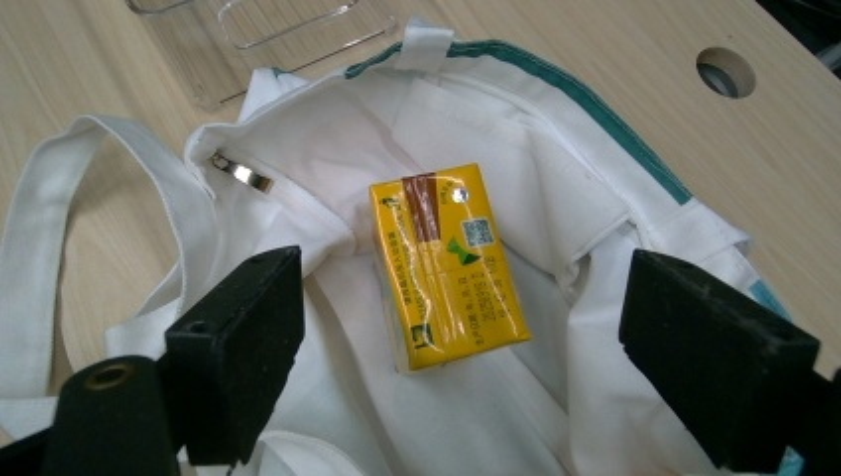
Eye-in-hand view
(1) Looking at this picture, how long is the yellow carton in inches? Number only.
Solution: 2.4
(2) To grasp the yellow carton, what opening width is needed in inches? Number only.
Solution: 1.6
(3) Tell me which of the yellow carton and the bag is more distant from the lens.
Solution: bag
